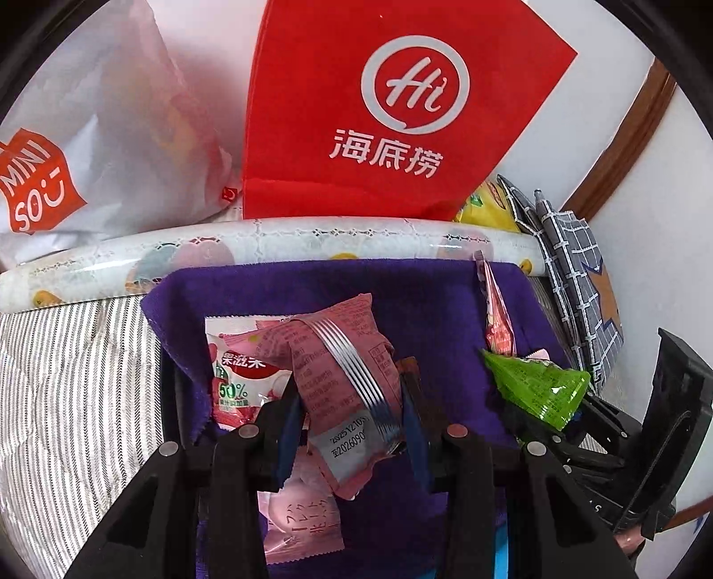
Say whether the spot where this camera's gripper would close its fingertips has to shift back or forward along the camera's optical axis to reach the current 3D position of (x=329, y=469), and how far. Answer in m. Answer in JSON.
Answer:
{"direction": "back", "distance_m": 0.033}

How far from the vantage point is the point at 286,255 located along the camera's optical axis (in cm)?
17.5

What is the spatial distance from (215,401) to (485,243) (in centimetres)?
27.0

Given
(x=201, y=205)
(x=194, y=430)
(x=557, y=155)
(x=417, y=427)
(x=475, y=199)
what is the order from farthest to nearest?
(x=557, y=155) → (x=475, y=199) → (x=201, y=205) → (x=194, y=430) → (x=417, y=427)

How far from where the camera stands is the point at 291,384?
0.10m

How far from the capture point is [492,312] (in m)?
0.22

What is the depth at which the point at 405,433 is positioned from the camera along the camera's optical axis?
0.313ft

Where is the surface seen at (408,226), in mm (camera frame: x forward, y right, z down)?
(217, 47, -69)

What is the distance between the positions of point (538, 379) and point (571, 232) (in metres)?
0.40

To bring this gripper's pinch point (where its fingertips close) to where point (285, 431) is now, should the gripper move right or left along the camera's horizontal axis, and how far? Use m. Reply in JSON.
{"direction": "left", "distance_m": 0.021}

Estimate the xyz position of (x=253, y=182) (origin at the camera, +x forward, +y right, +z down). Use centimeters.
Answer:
(19.1, -7.8, -10.1)

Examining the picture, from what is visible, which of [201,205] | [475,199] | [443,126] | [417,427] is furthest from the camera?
[475,199]

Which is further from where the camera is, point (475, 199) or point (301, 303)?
point (475, 199)

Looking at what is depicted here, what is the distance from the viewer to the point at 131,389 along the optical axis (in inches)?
5.19

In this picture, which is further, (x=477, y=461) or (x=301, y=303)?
(x=301, y=303)

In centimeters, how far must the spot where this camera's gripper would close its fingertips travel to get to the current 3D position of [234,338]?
7.6

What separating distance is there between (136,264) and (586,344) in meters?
0.47

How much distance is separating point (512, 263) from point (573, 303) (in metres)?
0.13

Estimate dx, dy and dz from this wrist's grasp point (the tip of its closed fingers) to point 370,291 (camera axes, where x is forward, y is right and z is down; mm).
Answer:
(77, 15, -48)

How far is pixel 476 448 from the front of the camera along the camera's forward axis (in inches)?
2.63

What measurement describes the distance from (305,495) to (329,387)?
0.07 m

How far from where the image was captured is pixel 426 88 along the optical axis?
142mm

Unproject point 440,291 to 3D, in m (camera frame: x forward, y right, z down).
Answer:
(0.236, 0.079, -0.016)

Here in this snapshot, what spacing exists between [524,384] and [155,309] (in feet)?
0.78

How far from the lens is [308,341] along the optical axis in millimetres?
101

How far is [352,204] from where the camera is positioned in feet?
0.76

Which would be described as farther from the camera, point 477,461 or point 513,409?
point 513,409
